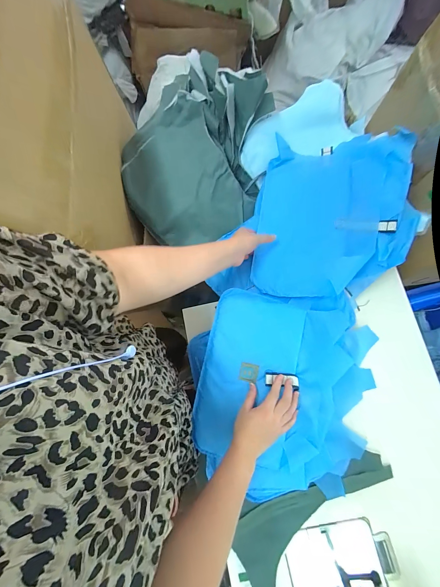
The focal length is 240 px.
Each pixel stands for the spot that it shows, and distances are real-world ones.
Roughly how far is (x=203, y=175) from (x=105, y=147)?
0.495 meters

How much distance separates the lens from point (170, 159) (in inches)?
21.34

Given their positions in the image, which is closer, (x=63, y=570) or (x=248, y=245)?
(x=63, y=570)

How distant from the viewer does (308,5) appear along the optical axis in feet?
3.521

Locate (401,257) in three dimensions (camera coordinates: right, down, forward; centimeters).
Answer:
(37.9, -7.6, 49.3)

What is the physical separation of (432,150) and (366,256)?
22.3 cm

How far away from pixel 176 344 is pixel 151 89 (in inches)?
53.21

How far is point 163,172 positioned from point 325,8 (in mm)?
1527

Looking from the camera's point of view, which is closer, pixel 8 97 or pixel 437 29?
pixel 437 29

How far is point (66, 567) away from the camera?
146mm

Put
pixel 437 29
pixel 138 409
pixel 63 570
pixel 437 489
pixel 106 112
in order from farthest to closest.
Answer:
1. pixel 106 112
2. pixel 437 489
3. pixel 437 29
4. pixel 138 409
5. pixel 63 570

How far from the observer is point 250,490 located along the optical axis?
1.508 ft

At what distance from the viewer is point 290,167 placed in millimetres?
601

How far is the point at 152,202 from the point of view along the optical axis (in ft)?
1.834

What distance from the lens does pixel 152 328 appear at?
1.790ft

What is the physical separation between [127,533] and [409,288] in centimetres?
86.1

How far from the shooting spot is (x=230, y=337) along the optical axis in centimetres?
49.9

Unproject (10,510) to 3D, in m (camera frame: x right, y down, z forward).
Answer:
(-0.126, 0.130, 0.142)

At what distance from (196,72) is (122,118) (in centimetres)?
34.6

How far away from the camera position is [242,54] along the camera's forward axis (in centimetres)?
110.1

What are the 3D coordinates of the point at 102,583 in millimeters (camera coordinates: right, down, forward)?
(-76, 187, 152)

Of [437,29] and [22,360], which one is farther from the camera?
[437,29]

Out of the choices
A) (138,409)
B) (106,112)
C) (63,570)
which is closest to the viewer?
(63,570)
